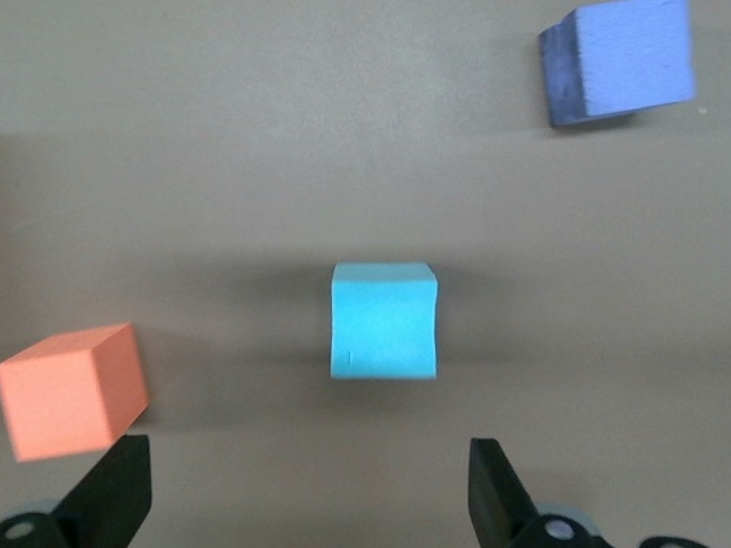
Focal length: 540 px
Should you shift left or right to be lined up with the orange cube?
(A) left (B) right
(A) left
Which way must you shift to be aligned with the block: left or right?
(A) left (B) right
(B) right
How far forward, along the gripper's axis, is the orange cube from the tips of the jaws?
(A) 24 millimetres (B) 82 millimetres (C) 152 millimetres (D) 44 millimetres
(C) 152 millimetres
